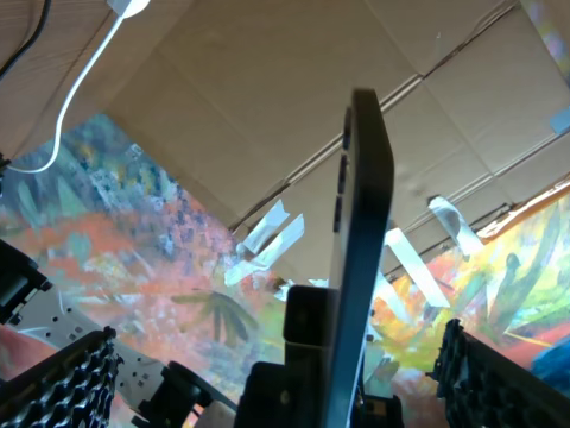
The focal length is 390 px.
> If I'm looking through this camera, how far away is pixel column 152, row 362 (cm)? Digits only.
49.8
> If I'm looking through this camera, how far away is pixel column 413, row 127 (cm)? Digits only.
91.4
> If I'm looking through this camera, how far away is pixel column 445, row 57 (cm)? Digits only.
83.6
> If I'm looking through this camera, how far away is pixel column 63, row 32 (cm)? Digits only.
39.9
